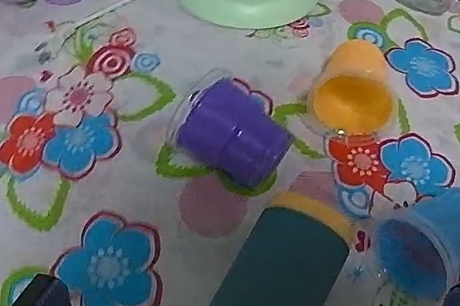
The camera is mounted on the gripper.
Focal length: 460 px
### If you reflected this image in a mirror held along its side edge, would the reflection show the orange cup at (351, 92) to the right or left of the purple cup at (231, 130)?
left

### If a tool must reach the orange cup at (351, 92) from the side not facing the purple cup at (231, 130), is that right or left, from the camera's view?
right

